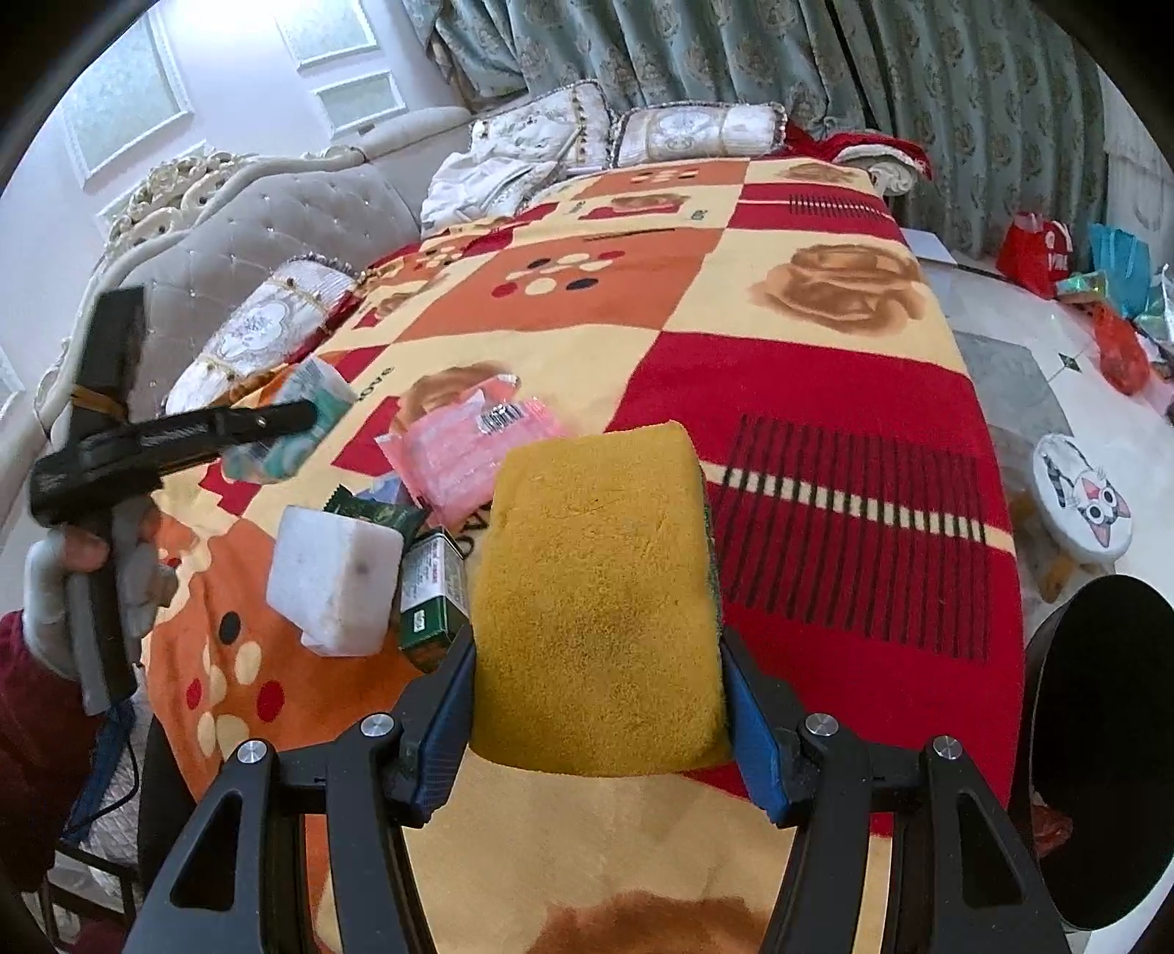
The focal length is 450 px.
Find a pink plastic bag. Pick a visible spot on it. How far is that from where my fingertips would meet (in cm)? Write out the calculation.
Where the fingertips would meet: pixel (594, 646), depth ~ 12.9 cm
Pink plastic bag: pixel (446, 459), depth ~ 24.0 cm
Forward = object depth - fingertip depth = 24.0 - 12.9 = 11.1 cm
Right of the fingertips ~ -8.1 cm
Down from the fingertips ~ -7.1 cm
Straight-line distance = sqrt(forward**2 + right**2 + down**2) = sqrt(11.1**2 + (-8.1)**2 + (-7.1)**2) = 15.5 cm
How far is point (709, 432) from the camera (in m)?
0.238
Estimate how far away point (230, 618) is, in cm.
26.3
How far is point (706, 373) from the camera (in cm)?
27.0
